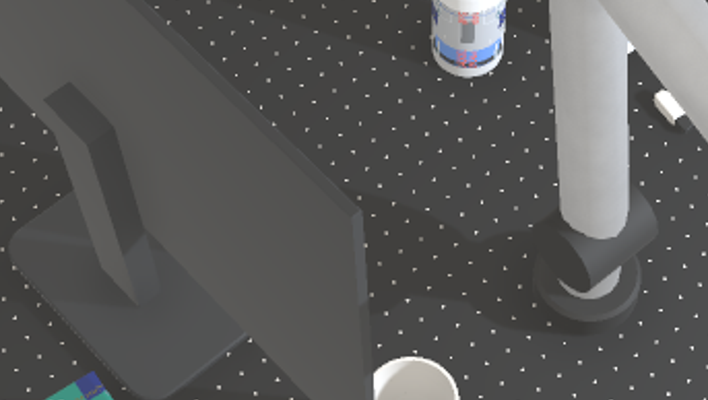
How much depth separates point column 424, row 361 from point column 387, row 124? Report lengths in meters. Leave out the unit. 0.22
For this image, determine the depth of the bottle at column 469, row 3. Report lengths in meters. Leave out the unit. 1.54
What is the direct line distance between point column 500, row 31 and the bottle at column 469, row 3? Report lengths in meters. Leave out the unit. 0.08
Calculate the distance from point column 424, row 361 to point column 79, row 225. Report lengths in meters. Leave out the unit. 0.36
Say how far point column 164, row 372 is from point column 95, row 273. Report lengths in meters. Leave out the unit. 0.12
